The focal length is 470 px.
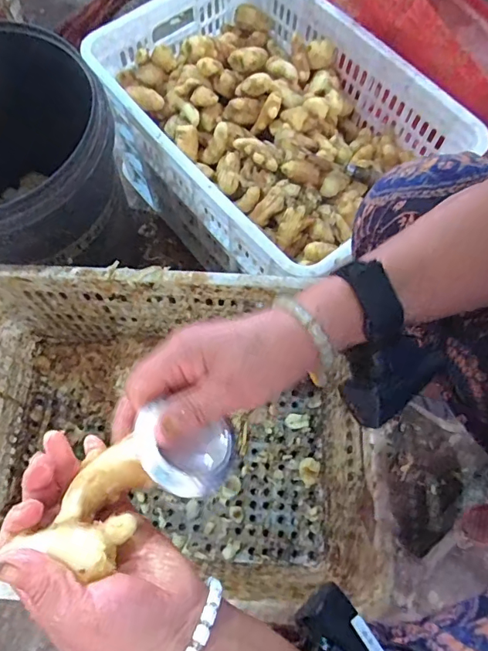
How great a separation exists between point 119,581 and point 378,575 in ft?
0.983

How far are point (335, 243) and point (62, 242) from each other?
402 millimetres

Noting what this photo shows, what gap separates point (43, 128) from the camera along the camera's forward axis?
751mm

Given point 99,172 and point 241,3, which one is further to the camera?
point 241,3

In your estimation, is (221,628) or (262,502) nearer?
(221,628)

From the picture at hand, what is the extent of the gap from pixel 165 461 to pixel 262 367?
0.254ft

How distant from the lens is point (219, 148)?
730 millimetres

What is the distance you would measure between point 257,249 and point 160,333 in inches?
8.49

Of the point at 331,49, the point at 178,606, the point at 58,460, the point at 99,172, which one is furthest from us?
the point at 331,49

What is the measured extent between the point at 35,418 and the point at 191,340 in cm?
59.9

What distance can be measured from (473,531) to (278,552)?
28.5cm

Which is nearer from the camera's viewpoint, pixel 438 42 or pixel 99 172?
pixel 99 172

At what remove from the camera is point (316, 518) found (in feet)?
2.387

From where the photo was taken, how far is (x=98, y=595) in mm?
241

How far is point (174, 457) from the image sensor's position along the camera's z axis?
271 millimetres

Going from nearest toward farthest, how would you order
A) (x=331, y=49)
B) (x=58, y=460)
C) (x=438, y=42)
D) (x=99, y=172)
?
1. (x=58, y=460)
2. (x=99, y=172)
3. (x=438, y=42)
4. (x=331, y=49)

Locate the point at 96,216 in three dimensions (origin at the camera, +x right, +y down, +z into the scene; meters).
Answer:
(-0.208, -0.152, 0.644)

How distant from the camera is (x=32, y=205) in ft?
1.713

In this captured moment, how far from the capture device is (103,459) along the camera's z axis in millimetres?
288

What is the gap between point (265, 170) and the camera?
0.707 meters

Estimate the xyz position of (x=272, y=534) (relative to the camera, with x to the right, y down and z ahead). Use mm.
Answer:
(41, 315, 721)

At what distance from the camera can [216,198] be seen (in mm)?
612

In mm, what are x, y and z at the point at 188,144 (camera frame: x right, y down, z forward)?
(-88, -280, 724)
